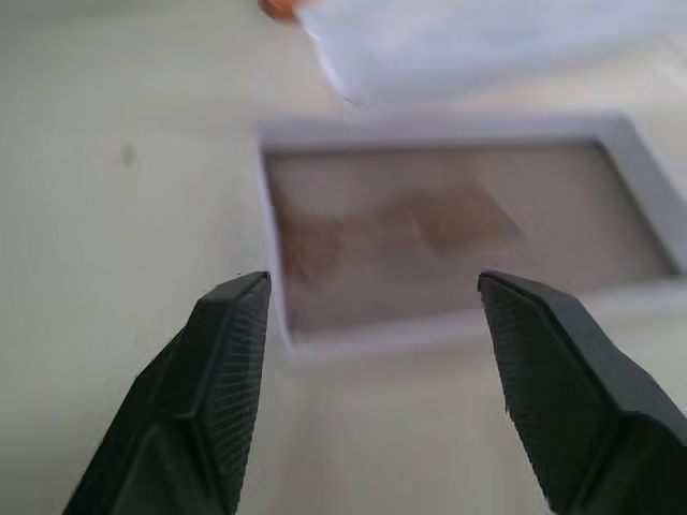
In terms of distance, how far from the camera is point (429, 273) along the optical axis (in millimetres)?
161

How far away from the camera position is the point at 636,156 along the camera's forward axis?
214 millimetres

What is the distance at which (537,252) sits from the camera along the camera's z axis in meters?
0.175

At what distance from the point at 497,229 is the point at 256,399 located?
5.27 inches

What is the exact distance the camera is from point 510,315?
0.084 metres

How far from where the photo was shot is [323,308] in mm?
144

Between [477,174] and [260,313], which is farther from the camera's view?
[477,174]

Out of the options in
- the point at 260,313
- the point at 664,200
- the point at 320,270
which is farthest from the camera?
the point at 664,200

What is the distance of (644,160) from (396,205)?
14.0 cm

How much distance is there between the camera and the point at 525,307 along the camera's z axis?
78 millimetres

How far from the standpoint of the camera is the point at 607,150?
213mm

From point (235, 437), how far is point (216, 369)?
13mm

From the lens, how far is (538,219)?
0.185 metres

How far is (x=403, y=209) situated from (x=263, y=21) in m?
0.126

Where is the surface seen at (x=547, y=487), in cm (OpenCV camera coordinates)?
(3.5, 3.8, 6.9)

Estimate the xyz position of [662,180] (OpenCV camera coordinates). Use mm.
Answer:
(162, -38, 209)

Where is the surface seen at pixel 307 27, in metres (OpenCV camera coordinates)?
(-0.016, -0.118, 0.217)

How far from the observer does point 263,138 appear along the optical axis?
175 mm

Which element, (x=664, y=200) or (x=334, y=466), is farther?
(x=664, y=200)

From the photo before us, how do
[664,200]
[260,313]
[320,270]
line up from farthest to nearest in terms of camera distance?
[664,200], [320,270], [260,313]

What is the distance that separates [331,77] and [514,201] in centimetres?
10.2

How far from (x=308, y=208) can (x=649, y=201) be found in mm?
165

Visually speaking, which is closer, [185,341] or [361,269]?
[185,341]
